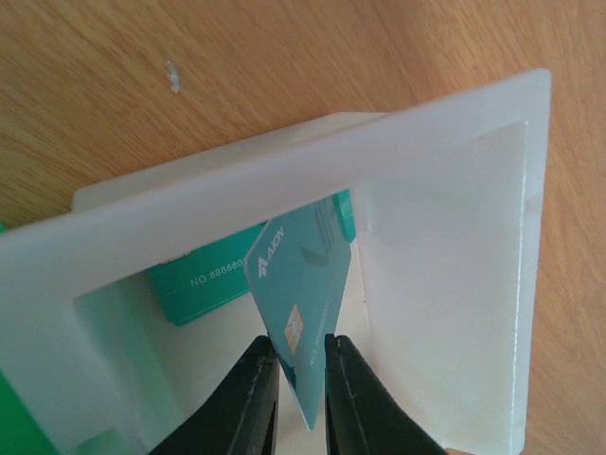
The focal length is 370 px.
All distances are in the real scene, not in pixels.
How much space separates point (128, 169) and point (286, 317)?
72 mm

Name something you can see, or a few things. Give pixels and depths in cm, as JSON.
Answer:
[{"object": "teal credit card", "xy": [305, 284], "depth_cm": 10.8}, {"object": "white box", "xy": [445, 284], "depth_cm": 13.3}]

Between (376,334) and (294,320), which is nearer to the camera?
(294,320)

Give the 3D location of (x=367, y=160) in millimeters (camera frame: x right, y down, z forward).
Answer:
(13, -12, 69)

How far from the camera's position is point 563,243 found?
28.2 cm

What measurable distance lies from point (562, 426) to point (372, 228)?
0.40 metres

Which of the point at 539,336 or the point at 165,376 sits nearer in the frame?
the point at 165,376

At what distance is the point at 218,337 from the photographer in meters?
0.15

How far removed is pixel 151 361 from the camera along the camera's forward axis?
0.434 ft

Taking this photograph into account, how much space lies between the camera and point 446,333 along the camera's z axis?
0.14 metres

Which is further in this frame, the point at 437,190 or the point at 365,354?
the point at 365,354

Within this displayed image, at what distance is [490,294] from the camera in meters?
0.12

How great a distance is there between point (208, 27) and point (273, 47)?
2.4 centimetres

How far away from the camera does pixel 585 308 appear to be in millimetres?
337

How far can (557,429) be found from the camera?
387mm

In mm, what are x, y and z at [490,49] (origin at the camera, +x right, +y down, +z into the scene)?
(96, -89, 186)

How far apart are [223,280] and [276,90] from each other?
73mm

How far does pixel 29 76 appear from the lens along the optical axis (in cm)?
10.2
